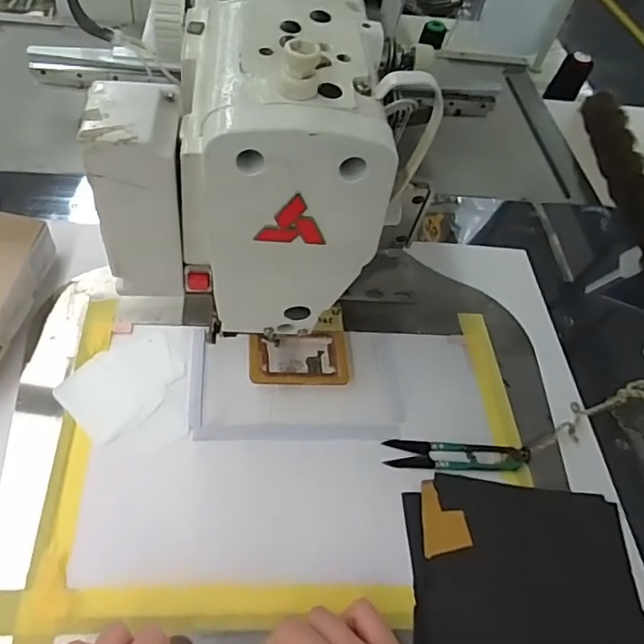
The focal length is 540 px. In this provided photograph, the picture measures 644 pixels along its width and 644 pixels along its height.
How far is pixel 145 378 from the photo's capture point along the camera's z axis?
432 millimetres

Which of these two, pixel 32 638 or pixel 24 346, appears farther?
pixel 24 346

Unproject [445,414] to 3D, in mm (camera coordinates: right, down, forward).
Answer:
(100, 74, 471)

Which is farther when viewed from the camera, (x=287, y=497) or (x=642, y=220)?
(x=642, y=220)

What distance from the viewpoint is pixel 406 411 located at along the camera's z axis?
465mm

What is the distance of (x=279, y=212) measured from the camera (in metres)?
0.270

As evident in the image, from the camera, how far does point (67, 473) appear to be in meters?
0.383

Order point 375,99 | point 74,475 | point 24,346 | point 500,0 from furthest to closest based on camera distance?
point 500,0 > point 24,346 > point 74,475 > point 375,99

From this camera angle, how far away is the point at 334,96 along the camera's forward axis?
0.252 m

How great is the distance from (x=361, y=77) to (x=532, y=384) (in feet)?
1.095

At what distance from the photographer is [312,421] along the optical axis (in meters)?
0.444

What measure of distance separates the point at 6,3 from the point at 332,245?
98.4 centimetres

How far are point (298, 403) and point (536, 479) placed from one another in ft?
0.635

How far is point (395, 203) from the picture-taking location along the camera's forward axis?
0.371 metres

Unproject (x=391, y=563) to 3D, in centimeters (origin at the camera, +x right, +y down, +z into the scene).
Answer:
(4.5, 16.4, 40.0)

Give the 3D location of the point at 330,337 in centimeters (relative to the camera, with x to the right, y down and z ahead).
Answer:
(0.6, 1.1, 46.4)

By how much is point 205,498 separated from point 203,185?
24.1 cm

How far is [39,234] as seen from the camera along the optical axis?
438 mm

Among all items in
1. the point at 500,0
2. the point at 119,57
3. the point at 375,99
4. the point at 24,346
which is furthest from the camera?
the point at 500,0

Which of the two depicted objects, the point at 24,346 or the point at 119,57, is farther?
the point at 119,57

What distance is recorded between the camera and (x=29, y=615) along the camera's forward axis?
0.337m

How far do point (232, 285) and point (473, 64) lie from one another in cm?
67.3

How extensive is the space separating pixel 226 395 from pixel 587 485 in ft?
0.955
